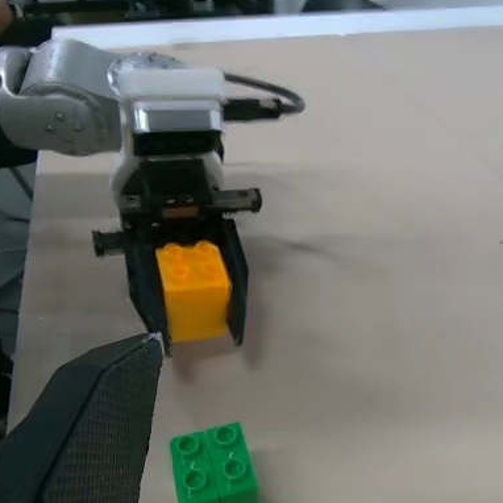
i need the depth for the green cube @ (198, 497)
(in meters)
Relative to the camera, the green cube @ (198, 497) sits at a depth of 0.189 m.
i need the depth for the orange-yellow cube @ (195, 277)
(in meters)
Relative to the camera, the orange-yellow cube @ (195, 277) sits at a depth of 0.259 m.
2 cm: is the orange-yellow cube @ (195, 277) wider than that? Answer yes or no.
Yes.
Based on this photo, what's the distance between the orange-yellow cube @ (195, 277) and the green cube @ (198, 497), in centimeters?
The distance of the orange-yellow cube @ (195, 277) from the green cube @ (198, 497) is about 10.9 cm.
